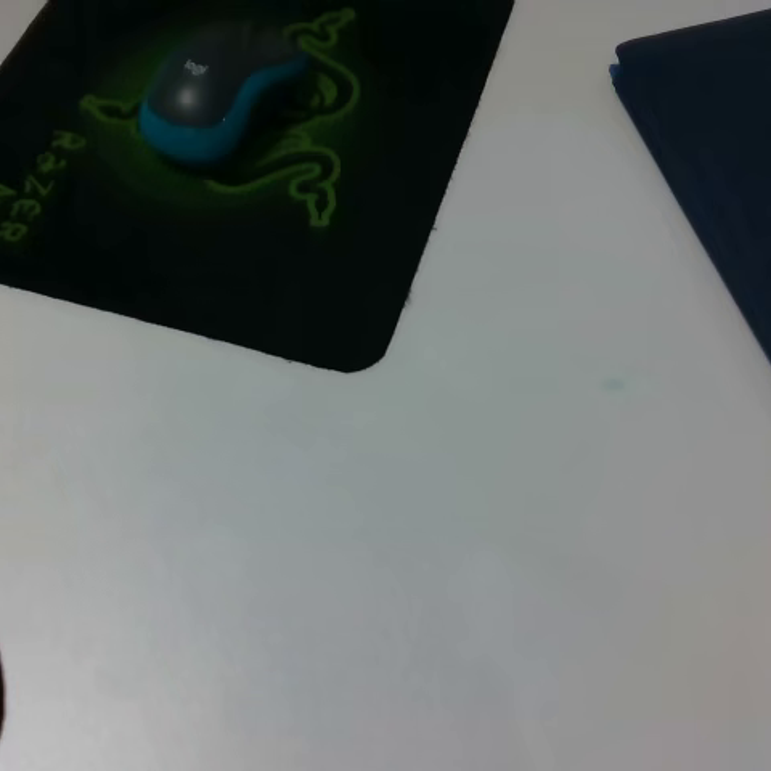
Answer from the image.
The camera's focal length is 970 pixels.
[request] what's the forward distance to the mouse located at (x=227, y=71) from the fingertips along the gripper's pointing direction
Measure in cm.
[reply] 37.4 cm
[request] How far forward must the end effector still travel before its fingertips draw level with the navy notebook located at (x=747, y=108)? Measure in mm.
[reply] 372 mm
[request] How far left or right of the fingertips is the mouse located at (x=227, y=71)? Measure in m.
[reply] 0.064 m to the left
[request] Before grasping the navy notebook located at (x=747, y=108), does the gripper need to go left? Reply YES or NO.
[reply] NO
